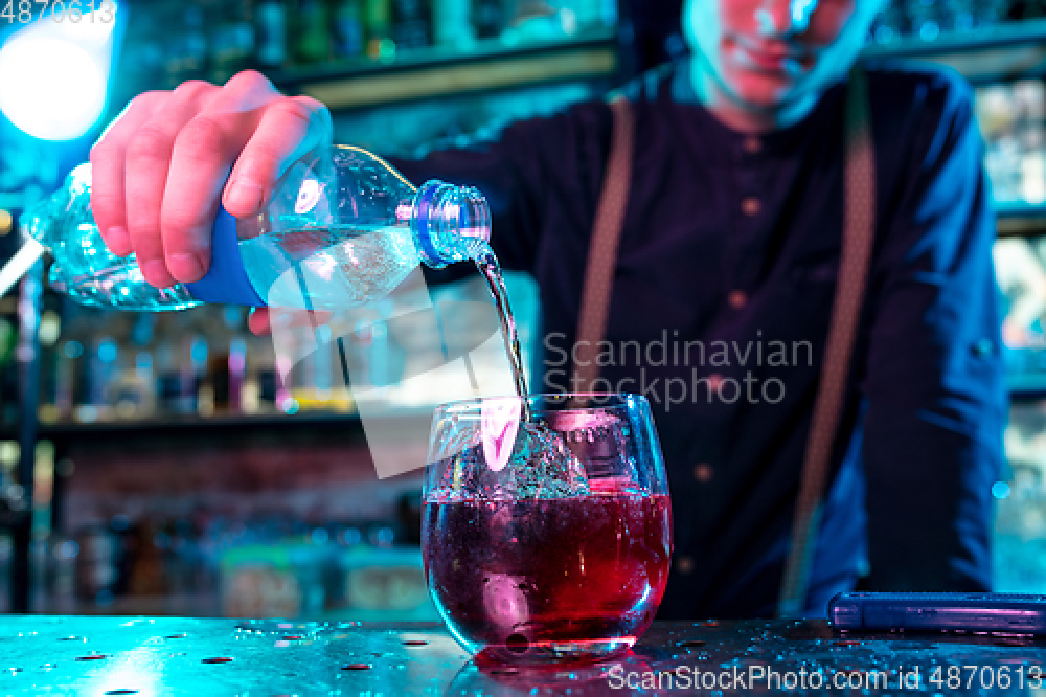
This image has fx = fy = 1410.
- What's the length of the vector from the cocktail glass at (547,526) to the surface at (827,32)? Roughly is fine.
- 492 mm
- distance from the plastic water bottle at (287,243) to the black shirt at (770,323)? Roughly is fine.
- 427 mm
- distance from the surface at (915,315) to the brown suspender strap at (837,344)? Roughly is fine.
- 59 mm
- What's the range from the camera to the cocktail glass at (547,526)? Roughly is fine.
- 546 mm
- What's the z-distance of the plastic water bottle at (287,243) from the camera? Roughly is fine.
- 674 mm
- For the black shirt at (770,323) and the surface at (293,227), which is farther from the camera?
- the black shirt at (770,323)
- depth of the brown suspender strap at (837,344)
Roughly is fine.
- 972 mm
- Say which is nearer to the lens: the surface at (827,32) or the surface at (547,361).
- the surface at (827,32)
